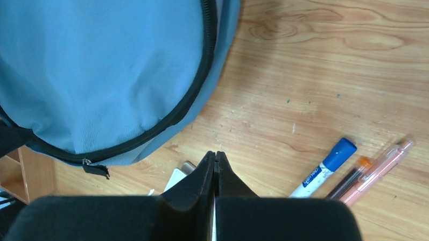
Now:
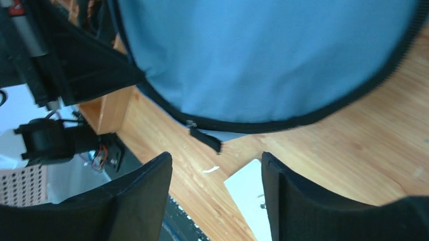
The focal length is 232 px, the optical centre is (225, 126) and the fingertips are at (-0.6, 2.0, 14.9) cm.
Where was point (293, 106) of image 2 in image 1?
[154, 112]
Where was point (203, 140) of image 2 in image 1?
[96, 172]
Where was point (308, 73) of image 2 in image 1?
[151, 80]
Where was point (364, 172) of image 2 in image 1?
[260, 145]
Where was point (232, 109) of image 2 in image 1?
[111, 134]
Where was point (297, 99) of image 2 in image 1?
[154, 104]
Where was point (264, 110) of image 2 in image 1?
[133, 124]
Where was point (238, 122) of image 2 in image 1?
[122, 143]
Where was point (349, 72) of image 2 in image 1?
[183, 68]
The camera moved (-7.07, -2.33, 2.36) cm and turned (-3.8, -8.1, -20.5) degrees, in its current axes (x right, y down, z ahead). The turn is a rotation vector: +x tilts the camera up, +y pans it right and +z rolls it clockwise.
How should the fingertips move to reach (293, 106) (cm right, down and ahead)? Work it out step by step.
Match in image 1: (154, 112)
Lens distortion: small
Without the rotation = (154, 112) rotated by (3.8, 8.1, 20.5) degrees = (199, 80)
Disparity in x = 199 - 293 = -94 px
Pixels from centre = 199 - 225 = -26 px
Depth = (focal length · move right - pixels from centre · move ahead) / disparity = (232 · (-7.07) - (-26) · 2.36) / (-94) = (-1640.24 - (-61.36)) / (-94) = -1578.88 / (-94) = 16.8 cm
Right of the camera = (x - centre x) · depth / focal length = (293 - 225) · 16.8 / 232 = 4.9 cm
Down from the camera = (y - centre y) · depth / focal length = (106 - 126) · 16.8 / 232 = -1.4 cm
Offset = (right, down, depth) - fingertips = (4.9, -1.4, 16.8) - (-0.6, 2.0, 14.9) = (5.5, -3.4, 1.9) cm
If I closed now, would that point be between the fingertips? no
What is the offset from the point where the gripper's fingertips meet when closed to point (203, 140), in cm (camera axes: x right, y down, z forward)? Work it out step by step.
Match in image 1: (96, 172)
Lens distortion: small
Without the rotation = (96, 172) rotated by (3.8, 8.1, 20.5) degrees = (131, 115)
Disparity in x = 131 - 203 = -72 px
Pixels from centre = 131 - 225 = -94 px
Depth = (focal length · move right - pixels from centre · move ahead) / disparity = (232 · (-7.07) - (-94) · 2.36) / (-72) = (-1640.24 - (-221.84)) / (-72) = -1418.4 / (-72) = 19.7 cm
Right of the camera = (x - centre x) · depth / focal length = (203 - 225) · 19.7 / 232 = -1.9 cm
Down from the camera = (y - centre y) · depth / focal length = (140 - 126) · 19.7 / 232 = 1.2 cm
Offset = (right, down, depth) - fingertips = (-1.9, 1.2, 19.7) - (-0.6, 2.0, 14.9) = (-1.3, -0.8, 4.8) cm
If I closed now, would that point be between the fingertips? no
